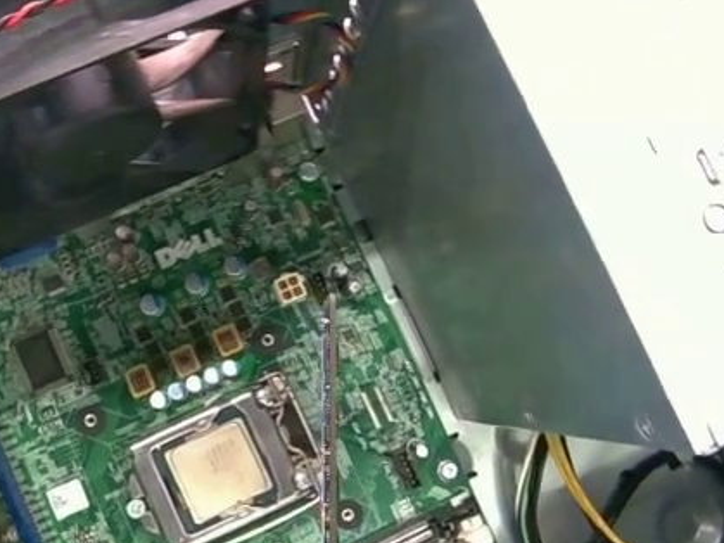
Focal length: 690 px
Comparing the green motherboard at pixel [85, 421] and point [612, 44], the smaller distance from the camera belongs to point [612, 44].
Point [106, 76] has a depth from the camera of 15.7 cm.
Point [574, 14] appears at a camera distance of 15.1 cm.
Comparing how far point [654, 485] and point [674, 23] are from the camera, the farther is point [654, 485].
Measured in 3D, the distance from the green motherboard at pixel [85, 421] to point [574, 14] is 20.9 cm.
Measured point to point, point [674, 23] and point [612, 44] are 1.5 cm apart.
